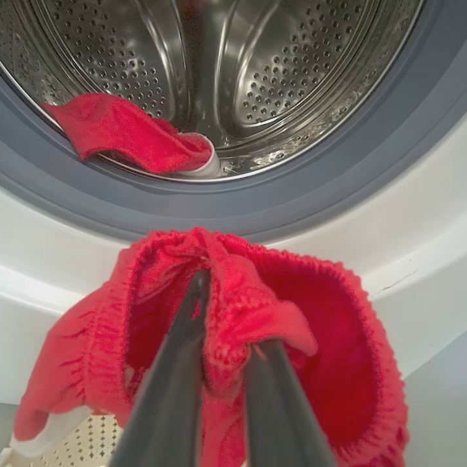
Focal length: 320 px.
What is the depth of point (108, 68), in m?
0.464
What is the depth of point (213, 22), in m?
0.426
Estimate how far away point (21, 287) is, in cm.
23.8
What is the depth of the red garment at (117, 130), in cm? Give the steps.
Actual size ≈ 13.0 cm
Opposite edges: (55, 118), (212, 149)
Apparent size = √((212 − 55)² + (149 − 118)²) = 160 px
Distance from the camera = focal length × actual size ÷ apparent size = 320 × 13.0 ÷ 160 = 26.0 cm
